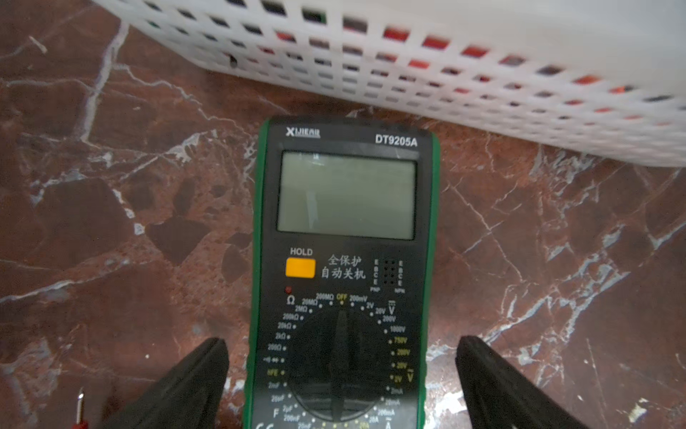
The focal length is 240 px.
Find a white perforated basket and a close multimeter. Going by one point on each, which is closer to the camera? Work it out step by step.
White perforated basket: pixel (563, 73), depth ≈ 6.4 cm
Close multimeter: pixel (346, 177), depth ≈ 11.1 cm
Comparison: 6.4 < 11.1
Closer to the camera: white perforated basket
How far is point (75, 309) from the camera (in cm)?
12.4
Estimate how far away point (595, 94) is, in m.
0.071
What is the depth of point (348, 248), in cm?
10.6
